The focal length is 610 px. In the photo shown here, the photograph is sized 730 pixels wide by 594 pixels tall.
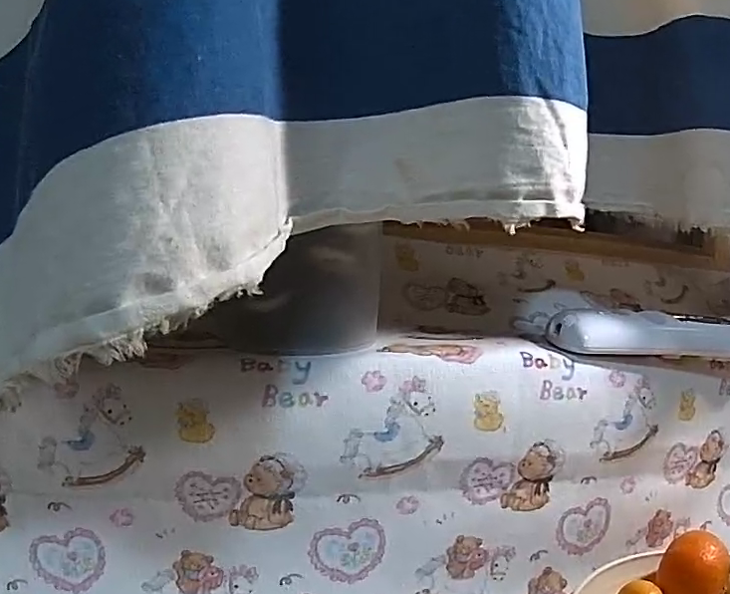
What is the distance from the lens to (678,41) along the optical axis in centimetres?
28.7

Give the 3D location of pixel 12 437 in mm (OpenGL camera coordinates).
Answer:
(-149, -54, -224)

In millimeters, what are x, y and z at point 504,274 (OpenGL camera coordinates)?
(96, 18, -419)

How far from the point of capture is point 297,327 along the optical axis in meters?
0.270

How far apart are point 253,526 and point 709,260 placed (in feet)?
1.468

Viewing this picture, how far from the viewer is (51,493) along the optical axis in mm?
230

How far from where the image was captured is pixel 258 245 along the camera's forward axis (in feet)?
0.554

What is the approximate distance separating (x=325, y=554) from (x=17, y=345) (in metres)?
0.176

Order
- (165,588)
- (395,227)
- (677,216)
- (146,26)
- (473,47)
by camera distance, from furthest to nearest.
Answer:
1. (395,227)
2. (677,216)
3. (165,588)
4. (473,47)
5. (146,26)

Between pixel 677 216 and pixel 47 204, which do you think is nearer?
pixel 47 204

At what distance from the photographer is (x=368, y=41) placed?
0.225 meters

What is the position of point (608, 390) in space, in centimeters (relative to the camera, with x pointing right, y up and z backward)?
(12.6, -4.2, -29.6)

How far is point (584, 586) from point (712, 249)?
1.198 feet

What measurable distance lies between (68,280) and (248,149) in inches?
2.37

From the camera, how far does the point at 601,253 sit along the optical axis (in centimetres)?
45.6

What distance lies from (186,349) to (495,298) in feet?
0.686

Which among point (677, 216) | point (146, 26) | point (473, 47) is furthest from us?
point (677, 216)

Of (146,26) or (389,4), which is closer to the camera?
(146,26)

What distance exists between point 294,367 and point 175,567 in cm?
10.7

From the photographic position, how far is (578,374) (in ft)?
0.958

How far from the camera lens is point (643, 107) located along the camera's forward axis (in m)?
0.328

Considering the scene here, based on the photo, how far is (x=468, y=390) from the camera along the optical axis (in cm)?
27.5

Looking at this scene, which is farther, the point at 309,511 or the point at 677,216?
the point at 677,216
